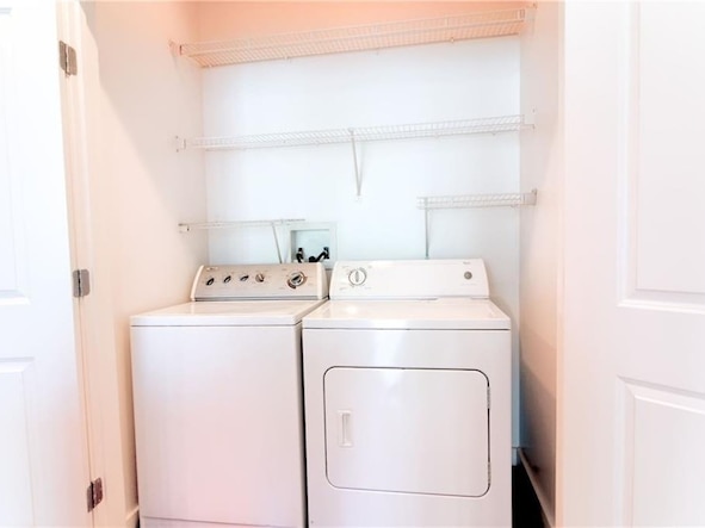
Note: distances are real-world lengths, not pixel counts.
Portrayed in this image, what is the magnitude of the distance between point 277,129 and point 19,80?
1.24 meters

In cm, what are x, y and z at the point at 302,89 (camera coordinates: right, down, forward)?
(-28, -98, 226)

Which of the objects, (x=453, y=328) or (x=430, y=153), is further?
(x=430, y=153)

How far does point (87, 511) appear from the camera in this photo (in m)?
1.34

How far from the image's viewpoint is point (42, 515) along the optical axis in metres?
1.30

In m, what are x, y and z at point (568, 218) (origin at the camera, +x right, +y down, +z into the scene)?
(0.55, -0.12, 1.04)

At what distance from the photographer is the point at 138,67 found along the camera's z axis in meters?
1.78

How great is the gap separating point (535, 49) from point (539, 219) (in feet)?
2.43

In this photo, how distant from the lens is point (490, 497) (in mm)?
1386

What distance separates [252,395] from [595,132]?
54.0 inches

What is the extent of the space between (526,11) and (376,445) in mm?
1947

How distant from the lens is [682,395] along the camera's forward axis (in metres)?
0.91

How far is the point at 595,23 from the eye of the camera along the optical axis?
0.97 meters

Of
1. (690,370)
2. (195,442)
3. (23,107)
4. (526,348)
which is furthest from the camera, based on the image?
(526,348)

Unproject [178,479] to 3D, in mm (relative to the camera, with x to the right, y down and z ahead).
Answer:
(-686, 850, 1577)

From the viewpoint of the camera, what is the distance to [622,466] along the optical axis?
1017 millimetres

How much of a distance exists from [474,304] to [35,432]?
167 centimetres

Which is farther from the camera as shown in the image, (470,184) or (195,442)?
(470,184)

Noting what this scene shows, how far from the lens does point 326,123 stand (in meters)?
2.25

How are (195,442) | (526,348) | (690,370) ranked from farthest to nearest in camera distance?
(526,348) > (195,442) > (690,370)

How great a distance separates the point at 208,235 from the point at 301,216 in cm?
57

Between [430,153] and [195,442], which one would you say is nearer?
[195,442]

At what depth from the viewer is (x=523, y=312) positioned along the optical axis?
6.76 ft
